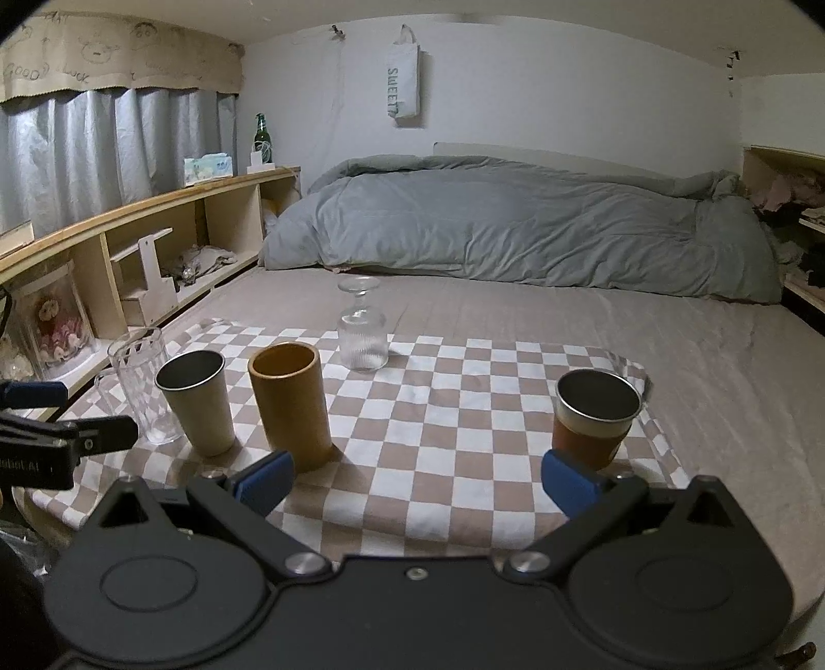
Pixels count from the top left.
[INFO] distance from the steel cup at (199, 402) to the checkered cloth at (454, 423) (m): 0.285
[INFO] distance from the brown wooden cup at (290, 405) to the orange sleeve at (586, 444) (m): 0.266
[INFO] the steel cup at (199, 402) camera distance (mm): 340
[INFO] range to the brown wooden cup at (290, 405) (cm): 33.3
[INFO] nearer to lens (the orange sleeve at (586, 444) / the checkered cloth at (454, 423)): orange sleeve
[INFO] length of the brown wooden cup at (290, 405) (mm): 135
